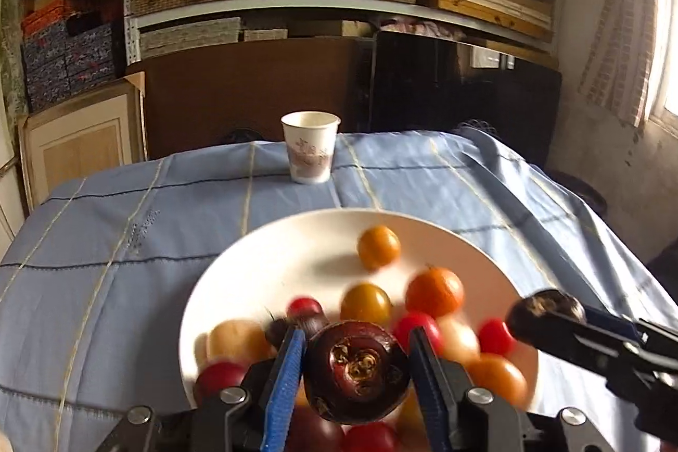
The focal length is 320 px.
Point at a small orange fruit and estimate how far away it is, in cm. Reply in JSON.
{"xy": [379, 246], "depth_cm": 26.5}
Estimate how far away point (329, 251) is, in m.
0.294
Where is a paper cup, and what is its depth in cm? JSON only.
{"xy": [309, 130], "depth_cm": 35.5}
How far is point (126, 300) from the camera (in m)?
0.238
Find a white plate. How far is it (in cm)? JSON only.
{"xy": [306, 253], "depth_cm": 28.6}
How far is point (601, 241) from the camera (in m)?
0.341
